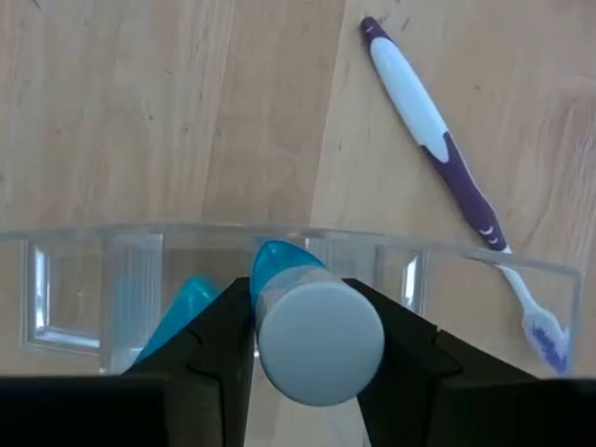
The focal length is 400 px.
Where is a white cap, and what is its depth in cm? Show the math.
Position in the image: (320, 330)
Edges: (258, 343), (383, 343)
Apparent span = 383 - 258 = 125 px
True span ≈ 2.3 cm
Depth = focal length × true span / apparent span = 400 × 2.3 / 125 = 7.4 cm
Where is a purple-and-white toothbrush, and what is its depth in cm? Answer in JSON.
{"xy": [549, 339], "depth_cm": 18.8}
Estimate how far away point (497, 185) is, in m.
0.18
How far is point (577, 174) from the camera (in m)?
0.19
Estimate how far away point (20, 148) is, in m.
0.16
